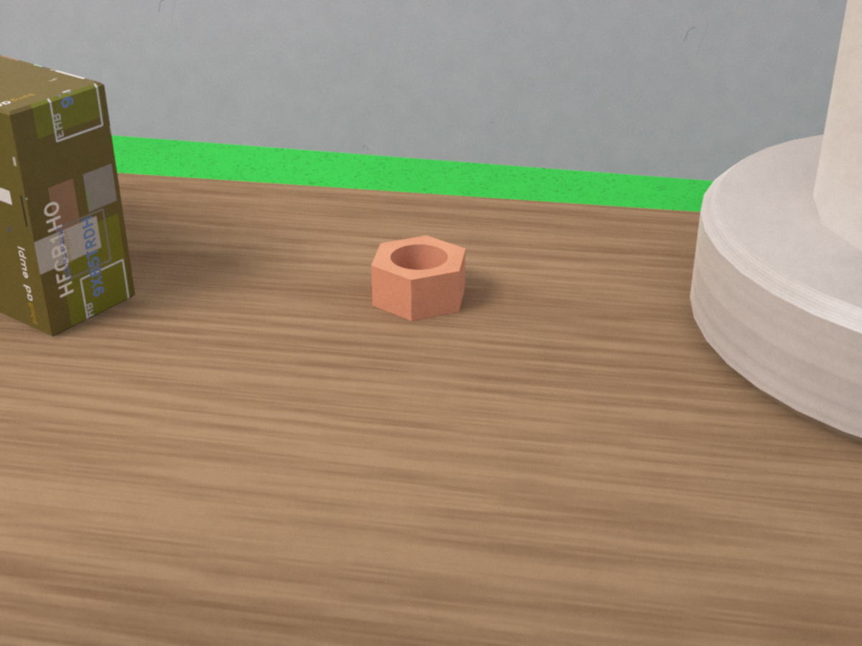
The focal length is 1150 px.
Quick check: how far is the spot at pixel <581, 321> from the nut near <418, 286>?
Somewhere around 48 millimeters.
From where the camera stands, is the spot at pixel <856, 209> or the spot at pixel <169, 133> closer?
It's the spot at pixel <856, 209>.
Depth-wise, the spot at pixel <158, 217> or the nut near <418, 286>: which comes first?
The nut near <418, 286> is nearer.
Camera-to-spot at pixel <814, 165> range?
Its depth is about 342 millimeters.
Tell me the distance from the camera to the spot at pixel <708, 171>.
It's about 738 millimeters away.
Report the depth value at the spot at pixel <581, 321>.
332 millimeters, roughly.
How far do you reckon the spot at pixel <158, 217> is from the spot at pixel <169, 133>?
Close to 431 millimeters.
